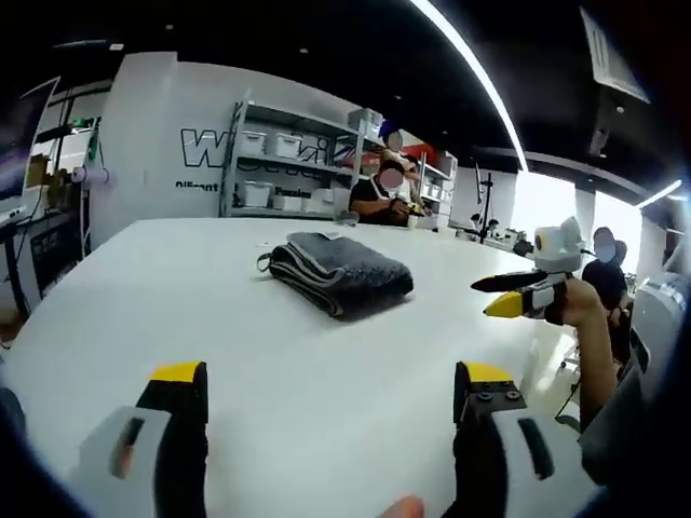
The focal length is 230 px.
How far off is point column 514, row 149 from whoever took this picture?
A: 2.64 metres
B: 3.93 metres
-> B
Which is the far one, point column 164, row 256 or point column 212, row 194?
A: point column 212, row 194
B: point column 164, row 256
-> A
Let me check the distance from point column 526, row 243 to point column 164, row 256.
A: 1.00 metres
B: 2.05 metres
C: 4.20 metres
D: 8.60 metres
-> C
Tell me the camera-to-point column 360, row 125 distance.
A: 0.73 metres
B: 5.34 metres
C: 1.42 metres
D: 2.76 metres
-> D
